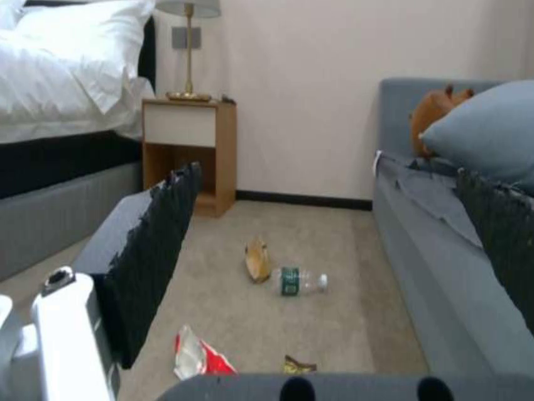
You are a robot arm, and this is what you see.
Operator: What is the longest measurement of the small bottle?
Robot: ~18.9 cm.
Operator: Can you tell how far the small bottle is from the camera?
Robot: ~96.4 cm.
